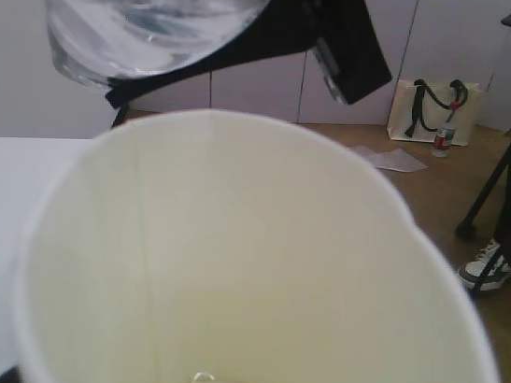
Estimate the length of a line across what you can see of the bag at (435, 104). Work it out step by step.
True size ≈ 23.7 cm
Edges: (432, 141), (437, 83)
Size in pixels = √((437 − 432)² + (141 − 83)²) = 58 px
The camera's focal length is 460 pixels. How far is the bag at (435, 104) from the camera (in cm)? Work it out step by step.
Depth = focal length × true size / size in pixels = 460 × 23.7 / 58 = 188.0 cm
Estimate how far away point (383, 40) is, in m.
1.870
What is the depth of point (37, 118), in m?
1.128
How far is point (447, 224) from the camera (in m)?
1.525
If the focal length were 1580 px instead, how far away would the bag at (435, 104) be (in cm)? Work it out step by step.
Depth = focal length × true size / size in pixels = 1580 × 23.7 / 58 = 645.6 cm
